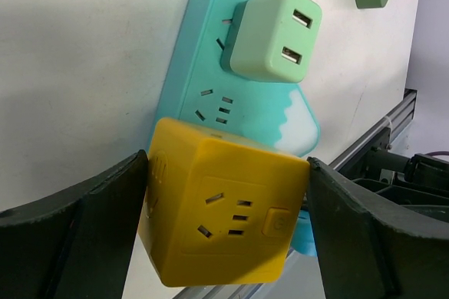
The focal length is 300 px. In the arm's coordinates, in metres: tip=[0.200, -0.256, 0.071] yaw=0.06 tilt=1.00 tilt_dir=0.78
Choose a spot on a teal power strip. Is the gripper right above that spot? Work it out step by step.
Teal power strip: at (203, 87)
Going straight down, the gripper lands at: (227, 162)
Error right in the image ≈ 0.010 m, after correcting for the viewing angle (in raw pixels, the point is left of the landing spot)
Error up in the image ≈ 0.033 m
Image right, in the arm's axes = (cos(yaw), sin(yaw)) = (cos(0.06), sin(0.06)) = (0.998, 0.060)
Image up, in the arm's axes = (-sin(yaw), cos(yaw)) = (-0.060, 0.998)
Move = error right × image right + error up × image up = 0.010 × (0.998, 0.060) + 0.033 × (-0.060, 0.998) = (0.008, 0.034) m
Goal = tip + move = (0.200, -0.256) + (0.008, 0.034) = (0.208, -0.222) m
Length of the move = √(0.008² + 0.034²) = 0.035 m
Lined up (within 0.02 m)? 0.035 ≥ 0.02, so no
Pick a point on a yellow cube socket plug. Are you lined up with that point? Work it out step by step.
Yellow cube socket plug: at (222, 205)
Going straight down, the gripper lands at: (227, 162)
Error right in the image ≈ -0.027 m
Error up in the image ≈ -0.002 m
Image right, in the arm's axes = (cos(yaw), sin(yaw)) = (cos(0.06), sin(0.06)) = (0.998, 0.060)
Image up, in the arm's axes = (-sin(yaw), cos(yaw)) = (-0.060, 0.998)
Move = error right × image right + error up × image up = -0.027 × (0.998, 0.060) + (-0.002) × (-0.060, 0.998) = (-0.027, -0.004) m
Goal = tip + move = (0.200, -0.256) + (-0.027, -0.004) = (0.173, -0.260) m
Length of the move = √((-0.027)² + (-0.004)²) = 0.027 m
Lined up (within 0.02 m)? 0.027 ≥ 0.02, so no
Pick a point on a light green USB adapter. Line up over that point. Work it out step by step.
Light green USB adapter: at (272, 34)
Going straight down, the gripper lands at: (227, 162)
Error right in the image ≈ 0.016 m
Error up in the image ≈ 0.061 m
Image right, in the arm's axes = (cos(yaw), sin(yaw)) = (cos(0.06), sin(0.06)) = (0.998, 0.060)
Image up, in the arm's axes = (-sin(yaw), cos(yaw)) = (-0.060, 0.998)
Move = error right × image right + error up × image up = 0.016 × (0.998, 0.060) + 0.061 × (-0.060, 0.998) = (0.012, 0.062) m
Goal = tip + move = (0.200, -0.256) + (0.012, 0.062) = (0.212, -0.194) m
Length of the move = √(0.012² + 0.062²) = 0.063 m
Lined up already (within 0.02 m)? 0.063 ≥ 0.02, so no
